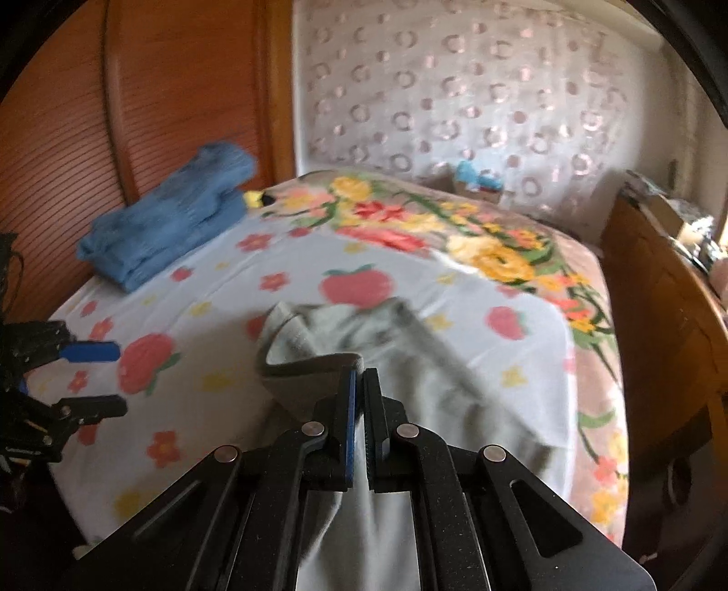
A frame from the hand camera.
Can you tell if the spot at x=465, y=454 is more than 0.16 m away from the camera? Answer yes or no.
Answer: No.
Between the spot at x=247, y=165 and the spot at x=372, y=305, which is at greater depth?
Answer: The spot at x=247, y=165.
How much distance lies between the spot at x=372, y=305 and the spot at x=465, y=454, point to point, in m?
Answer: 0.22 m.
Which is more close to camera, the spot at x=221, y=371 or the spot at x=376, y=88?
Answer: The spot at x=221, y=371.
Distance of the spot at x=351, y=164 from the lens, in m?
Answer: 2.01 m.
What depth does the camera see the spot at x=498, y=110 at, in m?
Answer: 1.30 m.
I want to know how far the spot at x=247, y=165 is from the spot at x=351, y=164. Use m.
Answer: 1.83 m.
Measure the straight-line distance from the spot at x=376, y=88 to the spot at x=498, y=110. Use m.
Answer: 0.83 m.
